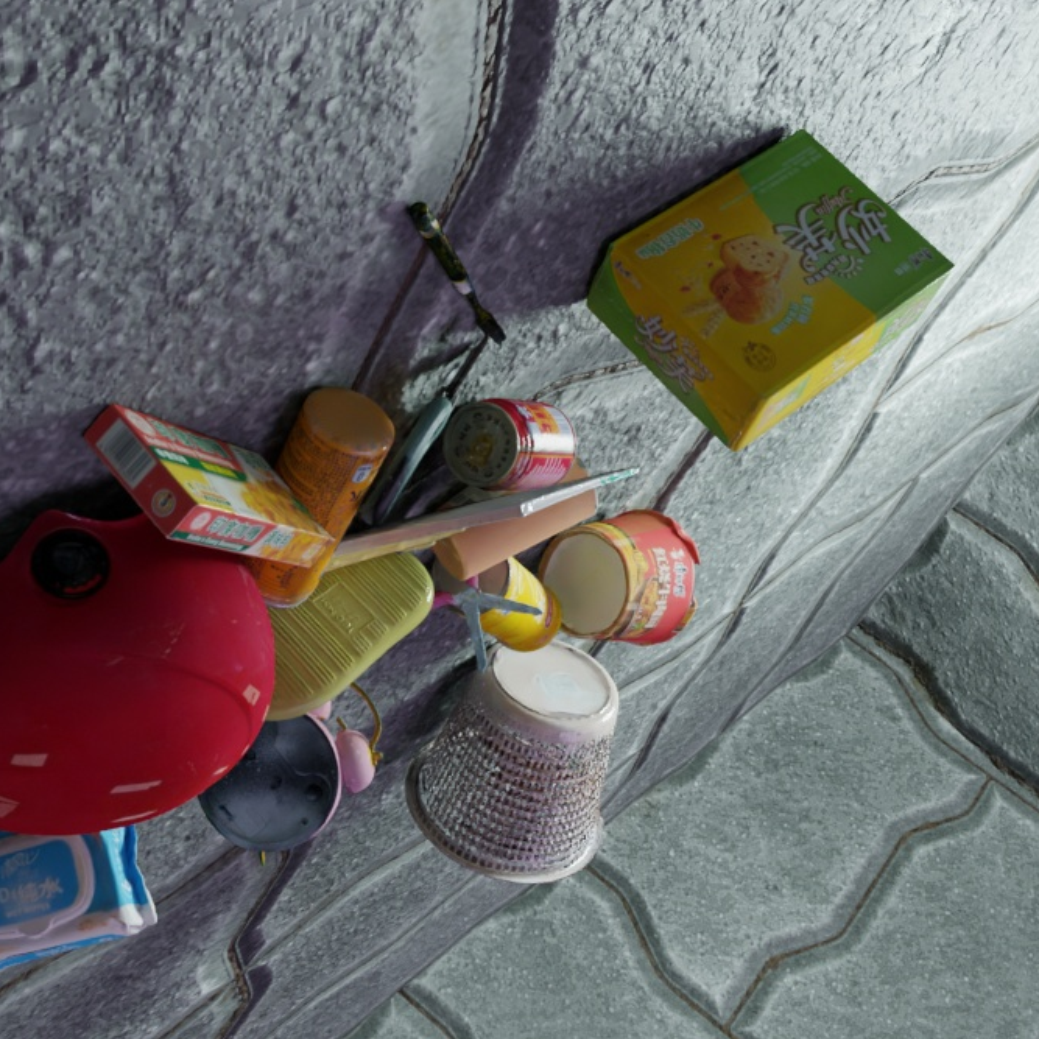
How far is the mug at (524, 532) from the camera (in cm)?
112.6
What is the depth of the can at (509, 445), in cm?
103.2
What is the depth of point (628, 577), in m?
1.342
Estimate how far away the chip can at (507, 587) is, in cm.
127.9
